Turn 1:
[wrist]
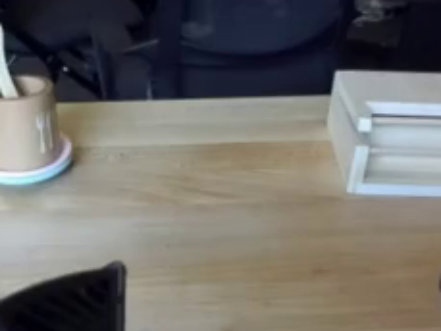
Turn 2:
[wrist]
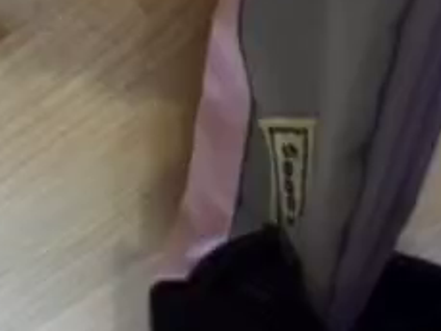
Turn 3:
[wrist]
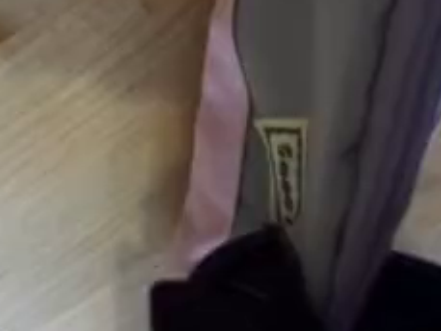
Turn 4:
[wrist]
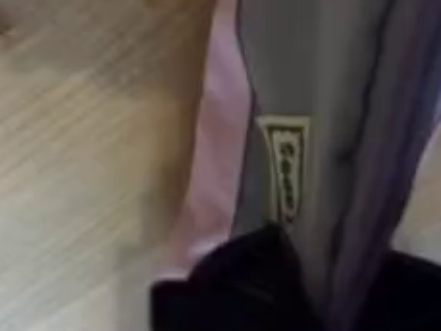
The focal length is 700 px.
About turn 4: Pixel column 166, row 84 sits 24.6 centimeters from the camera.
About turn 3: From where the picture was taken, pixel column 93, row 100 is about 24.4 centimeters away.
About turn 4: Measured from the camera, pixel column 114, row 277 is 25.0 centimeters away.
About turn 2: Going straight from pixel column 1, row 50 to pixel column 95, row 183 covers 5.6 centimeters.
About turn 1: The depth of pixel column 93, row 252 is 43.0 centimeters.
